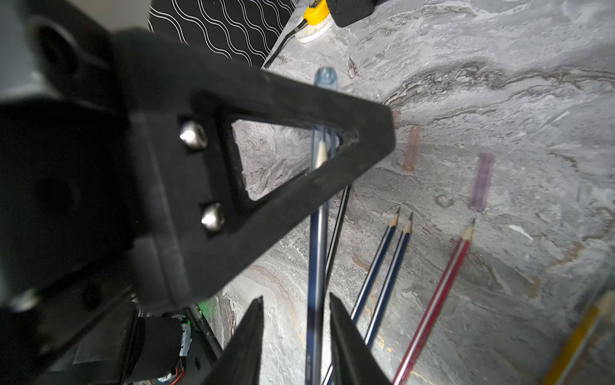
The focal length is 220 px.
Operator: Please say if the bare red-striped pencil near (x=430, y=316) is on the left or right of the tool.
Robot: Right.
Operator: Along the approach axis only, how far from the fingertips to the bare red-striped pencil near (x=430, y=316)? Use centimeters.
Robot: 4.4 centimeters.
